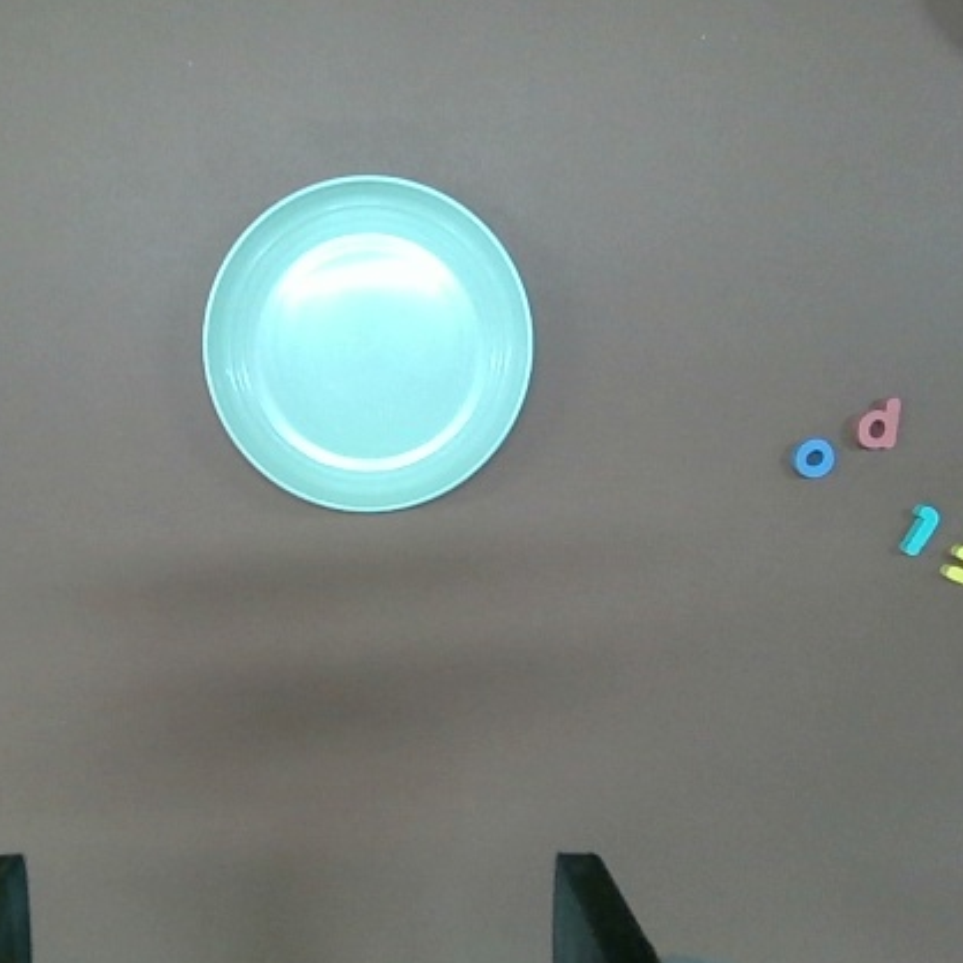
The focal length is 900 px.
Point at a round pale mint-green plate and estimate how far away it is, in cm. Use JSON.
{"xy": [367, 314], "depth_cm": 55.0}
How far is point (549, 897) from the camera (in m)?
0.635
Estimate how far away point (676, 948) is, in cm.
64.3
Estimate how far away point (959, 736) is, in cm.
61.0
